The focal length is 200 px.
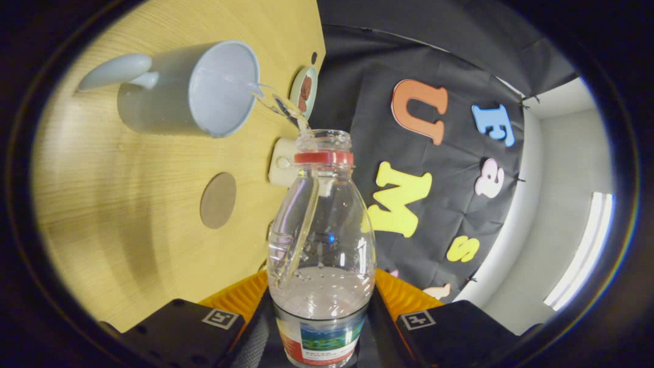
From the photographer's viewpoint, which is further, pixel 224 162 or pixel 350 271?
pixel 224 162

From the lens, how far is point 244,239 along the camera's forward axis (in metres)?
0.42

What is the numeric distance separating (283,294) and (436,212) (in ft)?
3.22

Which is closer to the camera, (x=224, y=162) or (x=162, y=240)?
(x=162, y=240)

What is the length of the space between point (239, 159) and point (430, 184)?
0.82 meters

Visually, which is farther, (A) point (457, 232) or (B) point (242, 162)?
(A) point (457, 232)

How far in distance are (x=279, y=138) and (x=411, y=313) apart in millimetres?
510

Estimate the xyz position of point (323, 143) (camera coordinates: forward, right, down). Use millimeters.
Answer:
(94, -2, -22)

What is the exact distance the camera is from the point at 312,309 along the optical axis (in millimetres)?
79

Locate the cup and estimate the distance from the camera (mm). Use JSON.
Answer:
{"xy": [195, 88], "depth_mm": 78}

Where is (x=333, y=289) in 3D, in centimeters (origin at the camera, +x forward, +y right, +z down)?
(8.1, 0.3, 5.7)

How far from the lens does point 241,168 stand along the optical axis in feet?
1.12

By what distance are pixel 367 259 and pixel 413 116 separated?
86.6 cm

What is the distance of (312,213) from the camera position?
0.09 metres

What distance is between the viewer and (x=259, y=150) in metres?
0.41

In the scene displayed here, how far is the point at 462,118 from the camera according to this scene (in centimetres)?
78.1

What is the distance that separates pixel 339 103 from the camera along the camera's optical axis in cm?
75.3

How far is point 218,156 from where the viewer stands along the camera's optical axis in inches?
10.27
